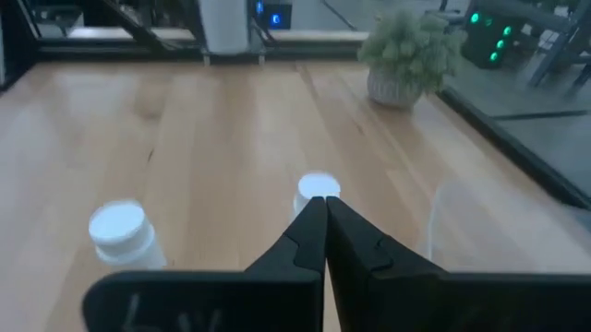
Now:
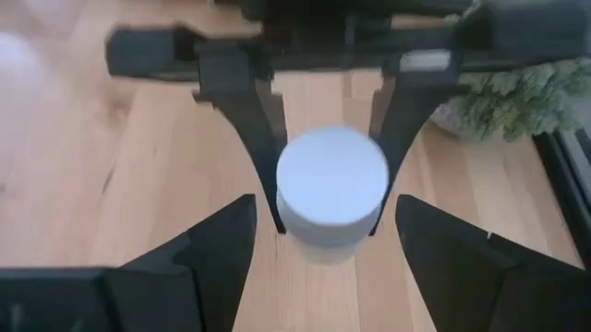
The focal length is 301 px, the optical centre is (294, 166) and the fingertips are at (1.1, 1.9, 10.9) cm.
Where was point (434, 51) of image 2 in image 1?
out of view
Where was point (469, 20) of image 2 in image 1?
out of view
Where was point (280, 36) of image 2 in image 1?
out of view
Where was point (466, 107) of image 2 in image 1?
[393, 76]
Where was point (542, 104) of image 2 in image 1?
[434, 57]
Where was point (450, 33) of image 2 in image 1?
out of view
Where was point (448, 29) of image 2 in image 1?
out of view
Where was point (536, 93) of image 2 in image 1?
[427, 51]
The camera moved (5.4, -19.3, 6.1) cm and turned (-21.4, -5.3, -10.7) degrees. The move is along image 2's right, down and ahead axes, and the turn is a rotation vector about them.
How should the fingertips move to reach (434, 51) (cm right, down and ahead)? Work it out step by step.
Same point in image 1: out of view, so can't triangulate
Depth by eye ≈ 12.1 cm
Right of the camera = (x - centre x) · depth / focal length = (434 - 294) · 12.1 / 301 = 5.6 cm
Down from the camera = (y - centre y) · depth / focal length = (51 - 166) · 12.1 / 301 = -4.6 cm
Offset = (right, down, depth) - fingertips = (5.6, -4.6, 12.1) - (1.1, 1.9, 10.9) = (4.5, -6.5, 1.2) cm
Is that point where the fingertips would close? no
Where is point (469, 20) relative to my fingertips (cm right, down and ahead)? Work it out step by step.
Same point in image 1: out of view, so can't triangulate
Depth by eye ≈ 11.9 cm
Right of the camera ≈ 7.0 cm
Down from the camera ≈ -5.9 cm
Offset = (right, down, depth) - fingertips = (7.0, -5.9, 11.9) - (1.1, 1.9, 10.9) = (5.9, -7.8, 1.0) cm
Is that point where the fingertips would close? no
